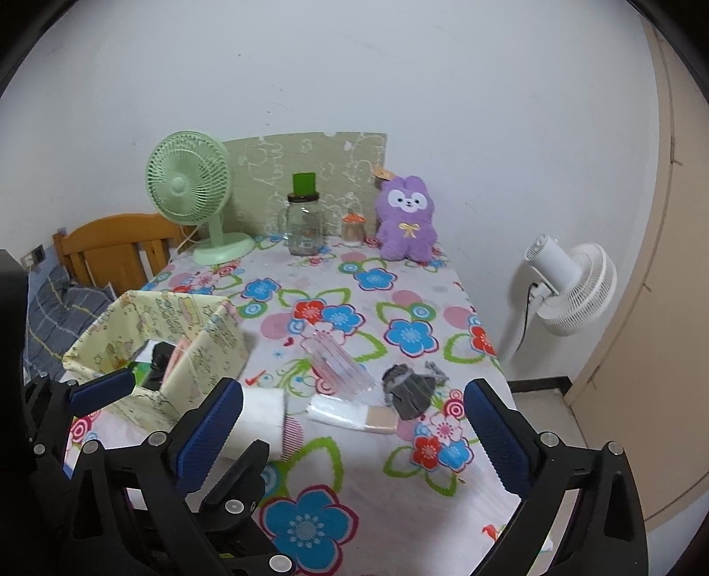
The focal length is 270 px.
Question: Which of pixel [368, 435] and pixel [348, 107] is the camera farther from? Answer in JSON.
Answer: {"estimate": "pixel [348, 107]"}

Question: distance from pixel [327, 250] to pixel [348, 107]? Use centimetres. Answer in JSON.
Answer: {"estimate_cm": 37.3}

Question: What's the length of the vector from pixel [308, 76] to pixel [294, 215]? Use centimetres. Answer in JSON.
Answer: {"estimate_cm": 37.6}

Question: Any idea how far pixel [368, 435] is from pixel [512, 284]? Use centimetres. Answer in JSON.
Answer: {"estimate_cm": 76.2}

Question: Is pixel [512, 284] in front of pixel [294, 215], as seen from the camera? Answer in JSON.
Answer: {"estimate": false}

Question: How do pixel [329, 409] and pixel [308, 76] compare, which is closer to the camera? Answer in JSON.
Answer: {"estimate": "pixel [329, 409]"}

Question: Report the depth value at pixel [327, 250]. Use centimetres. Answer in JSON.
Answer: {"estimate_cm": 65.0}

